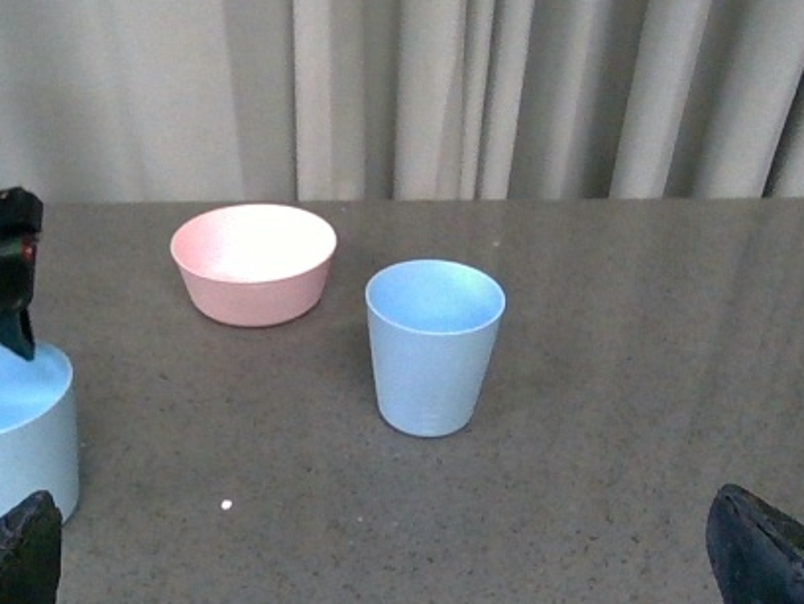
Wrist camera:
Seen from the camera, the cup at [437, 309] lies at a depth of 0.47 m.
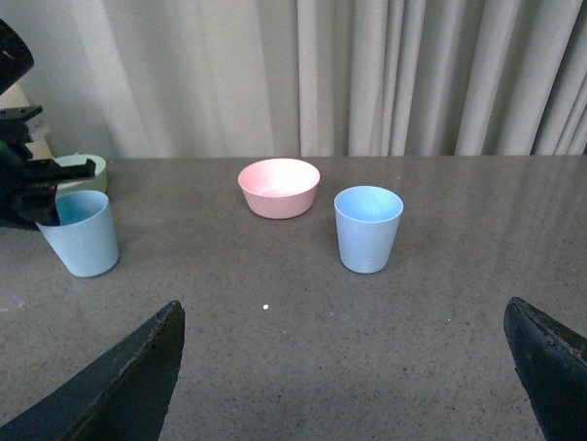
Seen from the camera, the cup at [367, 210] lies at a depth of 0.48 m.
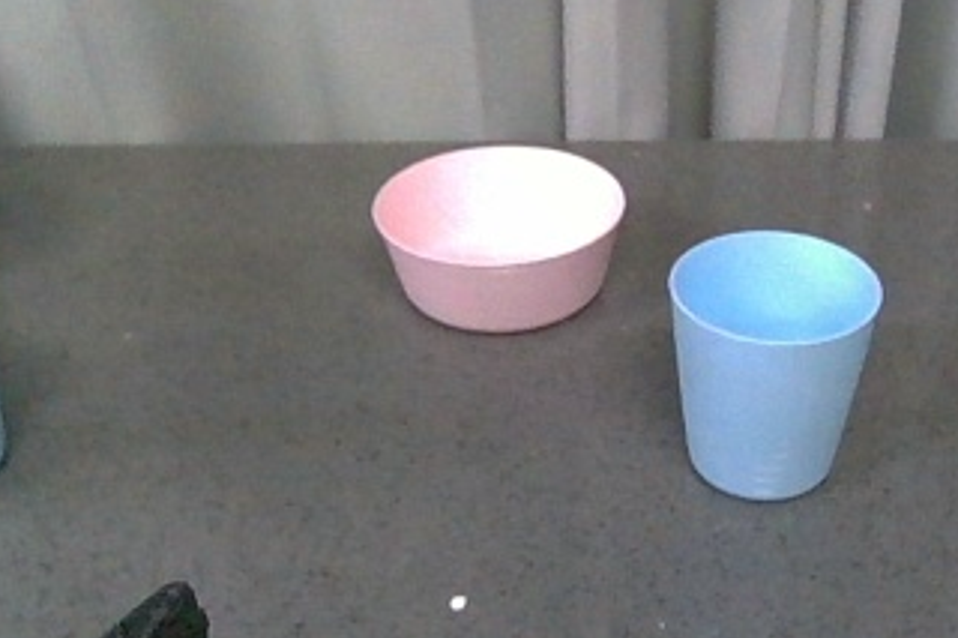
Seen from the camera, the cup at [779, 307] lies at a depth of 0.47 m.
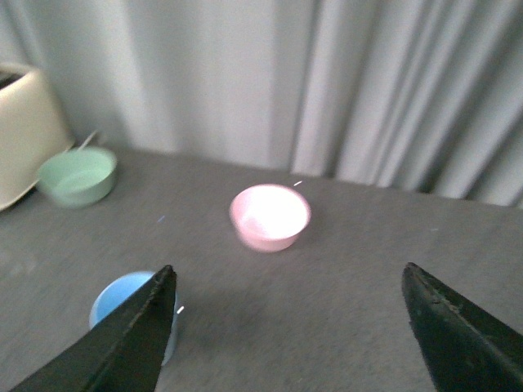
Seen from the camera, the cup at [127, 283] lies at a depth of 0.34 m.
